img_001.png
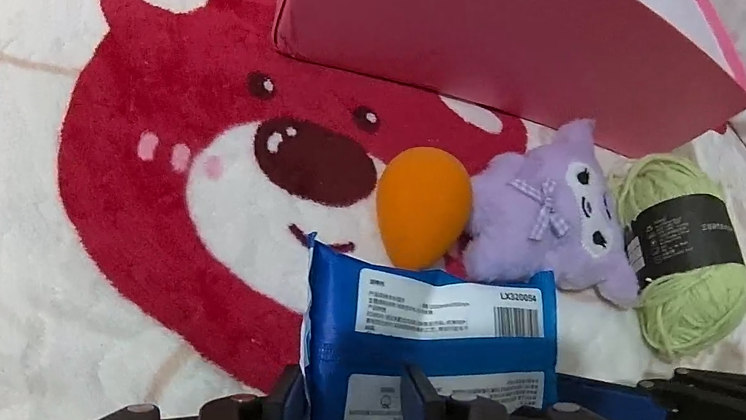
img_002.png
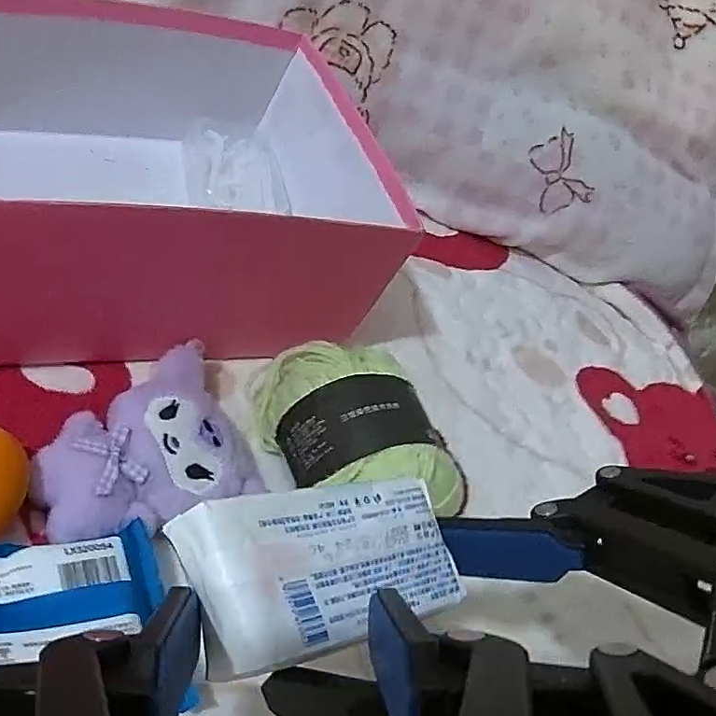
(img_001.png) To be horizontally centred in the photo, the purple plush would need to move left.
